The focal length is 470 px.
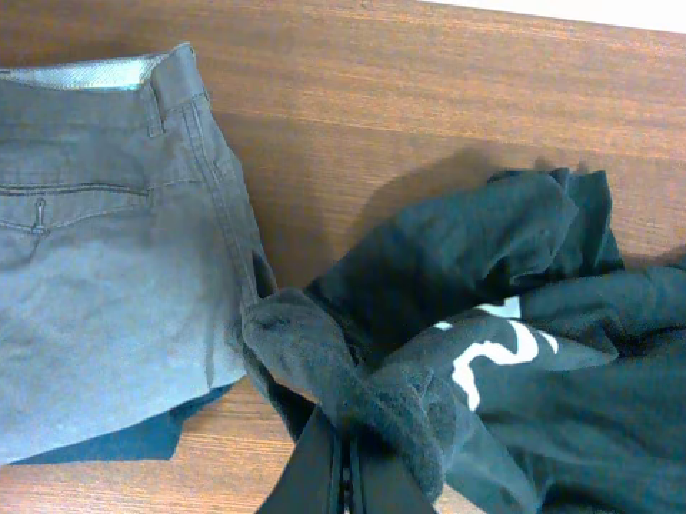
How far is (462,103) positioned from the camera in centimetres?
44.5

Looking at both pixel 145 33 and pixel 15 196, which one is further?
pixel 145 33

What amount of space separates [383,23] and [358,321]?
0.983 ft

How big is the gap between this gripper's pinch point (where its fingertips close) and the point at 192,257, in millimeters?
237

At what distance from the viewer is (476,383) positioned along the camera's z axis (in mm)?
331

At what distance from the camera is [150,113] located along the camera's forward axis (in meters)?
0.346

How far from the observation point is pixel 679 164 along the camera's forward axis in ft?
1.453

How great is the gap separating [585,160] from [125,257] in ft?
1.338

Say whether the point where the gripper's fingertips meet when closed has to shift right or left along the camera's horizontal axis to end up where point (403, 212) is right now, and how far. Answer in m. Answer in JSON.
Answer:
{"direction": "right", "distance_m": 0.049}

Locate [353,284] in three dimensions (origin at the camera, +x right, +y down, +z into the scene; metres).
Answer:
(0.009, 0.022, 0.375)

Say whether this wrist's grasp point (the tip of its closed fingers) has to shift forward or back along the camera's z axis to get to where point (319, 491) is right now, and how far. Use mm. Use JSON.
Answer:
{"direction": "back", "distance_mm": 35}

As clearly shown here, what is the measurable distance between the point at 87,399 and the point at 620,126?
51.0cm

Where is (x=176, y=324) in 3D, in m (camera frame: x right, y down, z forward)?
(-0.107, 0.044, 0.299)

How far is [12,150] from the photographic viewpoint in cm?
31.9

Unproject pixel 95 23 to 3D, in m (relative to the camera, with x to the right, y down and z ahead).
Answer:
(-0.236, -0.223, 0.444)

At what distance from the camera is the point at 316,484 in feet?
0.201

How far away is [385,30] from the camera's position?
45.8 centimetres

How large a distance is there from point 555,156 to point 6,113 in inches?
17.84

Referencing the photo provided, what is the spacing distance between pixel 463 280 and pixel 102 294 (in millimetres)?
260

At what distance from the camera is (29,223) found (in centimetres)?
30.3

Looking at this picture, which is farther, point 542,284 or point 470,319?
point 542,284

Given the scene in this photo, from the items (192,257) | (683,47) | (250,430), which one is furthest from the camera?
(683,47)

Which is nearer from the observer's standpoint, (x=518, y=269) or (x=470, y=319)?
(x=470, y=319)

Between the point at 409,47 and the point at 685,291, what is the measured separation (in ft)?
1.095

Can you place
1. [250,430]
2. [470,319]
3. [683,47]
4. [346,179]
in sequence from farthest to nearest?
[683,47] → [346,179] → [250,430] → [470,319]

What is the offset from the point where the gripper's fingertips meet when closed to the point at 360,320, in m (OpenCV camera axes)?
(0.013, 0.016, 0.272)

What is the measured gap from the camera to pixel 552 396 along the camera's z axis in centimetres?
35.1
